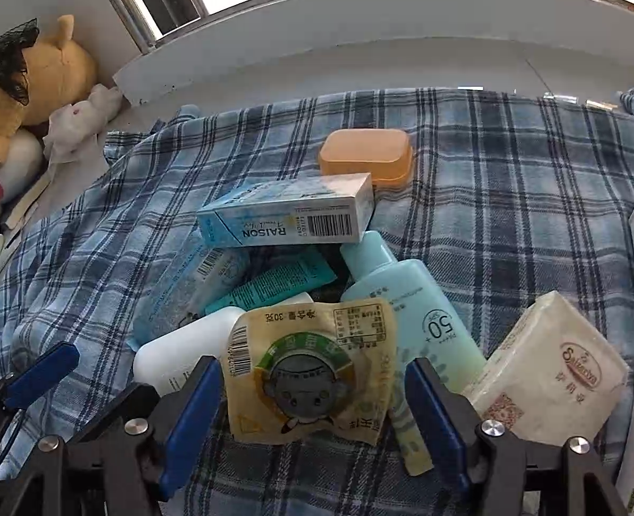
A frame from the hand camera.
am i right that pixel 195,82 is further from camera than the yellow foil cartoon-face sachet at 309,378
Yes.

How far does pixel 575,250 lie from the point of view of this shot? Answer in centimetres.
13.9

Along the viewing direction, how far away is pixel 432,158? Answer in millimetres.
200

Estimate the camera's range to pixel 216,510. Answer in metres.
0.115

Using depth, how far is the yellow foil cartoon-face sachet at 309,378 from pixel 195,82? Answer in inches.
20.7

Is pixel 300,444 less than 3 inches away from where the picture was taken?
No.

